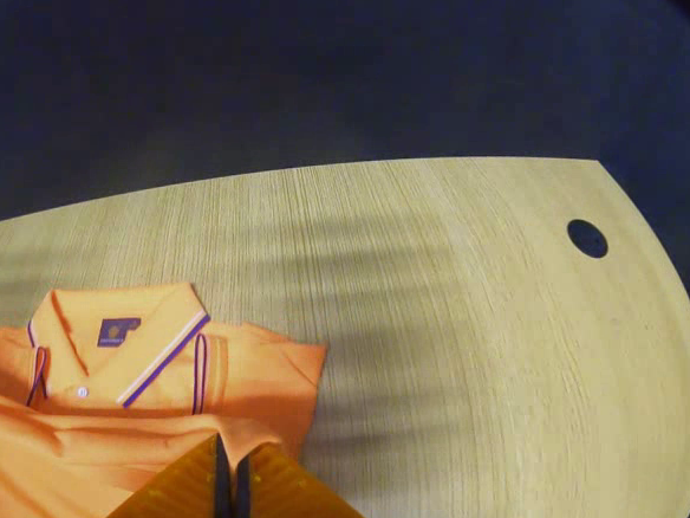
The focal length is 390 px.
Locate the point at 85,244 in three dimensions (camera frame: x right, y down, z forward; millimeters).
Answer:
(-268, -22, 328)

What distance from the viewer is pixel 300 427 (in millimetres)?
226

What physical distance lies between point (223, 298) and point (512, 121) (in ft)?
1.213

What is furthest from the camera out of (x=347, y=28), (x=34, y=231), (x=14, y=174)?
(x=34, y=231)

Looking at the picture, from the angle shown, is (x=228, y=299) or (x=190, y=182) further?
(x=190, y=182)

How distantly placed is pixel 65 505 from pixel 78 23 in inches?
16.32

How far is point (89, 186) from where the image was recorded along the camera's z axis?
13.91 inches

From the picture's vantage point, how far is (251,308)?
28.8 cm

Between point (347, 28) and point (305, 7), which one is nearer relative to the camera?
point (305, 7)

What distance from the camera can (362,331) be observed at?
28.0cm

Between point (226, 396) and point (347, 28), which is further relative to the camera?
point (347, 28)

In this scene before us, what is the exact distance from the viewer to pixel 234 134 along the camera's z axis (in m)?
0.342

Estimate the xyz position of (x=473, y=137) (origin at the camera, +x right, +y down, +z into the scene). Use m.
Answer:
(0.154, -0.151, 0.394)

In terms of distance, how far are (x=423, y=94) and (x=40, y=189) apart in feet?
1.452

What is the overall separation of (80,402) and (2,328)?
14.1cm

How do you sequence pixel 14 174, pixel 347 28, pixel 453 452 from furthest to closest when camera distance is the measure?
pixel 14 174 > pixel 347 28 > pixel 453 452

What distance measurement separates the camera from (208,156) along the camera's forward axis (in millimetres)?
362

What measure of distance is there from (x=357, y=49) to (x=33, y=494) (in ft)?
1.539

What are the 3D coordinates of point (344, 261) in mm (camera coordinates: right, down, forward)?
(0, 3, 323)

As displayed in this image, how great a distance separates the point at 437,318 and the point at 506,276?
0.282 ft

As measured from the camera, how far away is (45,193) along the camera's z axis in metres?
0.341

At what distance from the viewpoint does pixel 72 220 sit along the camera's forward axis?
0.352 m

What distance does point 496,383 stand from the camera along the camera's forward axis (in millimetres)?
254
